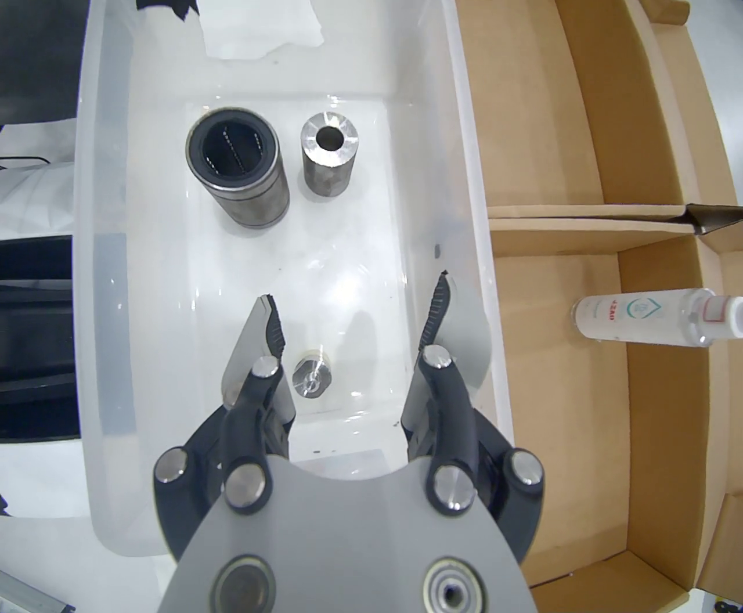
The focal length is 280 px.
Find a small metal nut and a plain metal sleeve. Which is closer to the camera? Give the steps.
Small metal nut: pixel (313, 381), depth ≈ 21.6 cm
Plain metal sleeve: pixel (327, 154), depth ≈ 17.9 cm
Comparison: 17.9 < 21.6
Answer: plain metal sleeve
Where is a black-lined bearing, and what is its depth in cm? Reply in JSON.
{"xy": [238, 165], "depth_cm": 18.5}
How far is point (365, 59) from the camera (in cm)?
20.1
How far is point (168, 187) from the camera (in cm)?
21.0
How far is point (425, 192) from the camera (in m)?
0.195
